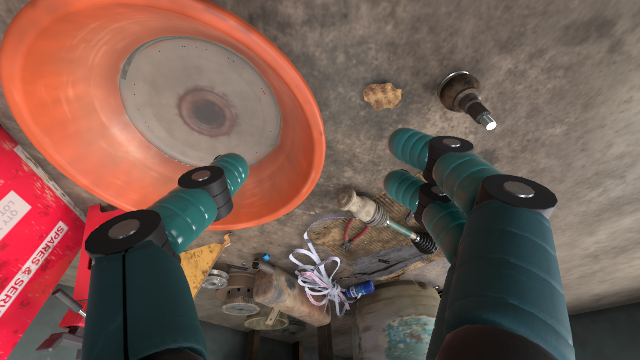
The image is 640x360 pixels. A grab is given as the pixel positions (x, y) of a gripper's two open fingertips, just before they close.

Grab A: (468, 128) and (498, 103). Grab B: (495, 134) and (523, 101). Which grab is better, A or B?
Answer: A

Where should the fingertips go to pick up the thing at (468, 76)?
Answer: [[462, 127], [499, 99]]

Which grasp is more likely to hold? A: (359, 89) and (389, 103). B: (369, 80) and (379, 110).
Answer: B

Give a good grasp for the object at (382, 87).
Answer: [[377, 112], [389, 76]]

